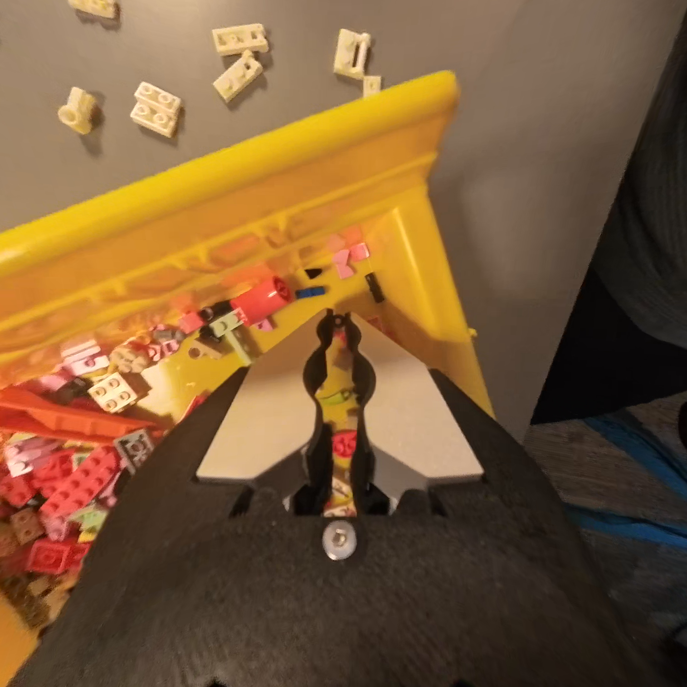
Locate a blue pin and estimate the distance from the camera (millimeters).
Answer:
[310,292], 150 millimeters

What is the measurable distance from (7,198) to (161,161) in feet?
0.237

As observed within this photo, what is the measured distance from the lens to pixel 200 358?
15.4 centimetres

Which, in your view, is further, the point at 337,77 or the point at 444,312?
the point at 337,77

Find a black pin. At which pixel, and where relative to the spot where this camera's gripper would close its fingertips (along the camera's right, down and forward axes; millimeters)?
(375, 288), offset (17, -14, 1)

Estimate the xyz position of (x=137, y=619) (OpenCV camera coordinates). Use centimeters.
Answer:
(-3.0, 4.0, 4.1)

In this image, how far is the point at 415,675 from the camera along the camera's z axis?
0.037 metres

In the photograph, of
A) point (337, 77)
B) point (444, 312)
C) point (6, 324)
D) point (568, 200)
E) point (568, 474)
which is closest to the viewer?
point (6, 324)

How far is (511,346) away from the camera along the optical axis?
0.577 ft

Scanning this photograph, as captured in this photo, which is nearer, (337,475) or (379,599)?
(379,599)

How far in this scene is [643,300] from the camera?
0.794ft

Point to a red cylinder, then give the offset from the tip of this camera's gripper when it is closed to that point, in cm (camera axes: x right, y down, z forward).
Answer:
(260, 297), offset (-4.0, -0.7, -1.4)

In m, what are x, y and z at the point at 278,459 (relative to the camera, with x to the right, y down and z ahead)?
(-0.015, 0.027, 0.067)

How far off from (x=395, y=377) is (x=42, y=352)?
0.417 ft

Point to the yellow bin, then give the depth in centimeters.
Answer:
(260, 186), 6.0 centimeters

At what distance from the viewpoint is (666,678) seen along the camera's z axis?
3.872 feet

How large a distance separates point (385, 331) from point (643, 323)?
0.259 m

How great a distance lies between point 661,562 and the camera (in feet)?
3.697

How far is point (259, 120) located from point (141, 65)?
0.054 meters

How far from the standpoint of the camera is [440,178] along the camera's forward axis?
154mm

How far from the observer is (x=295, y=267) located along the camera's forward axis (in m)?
0.138
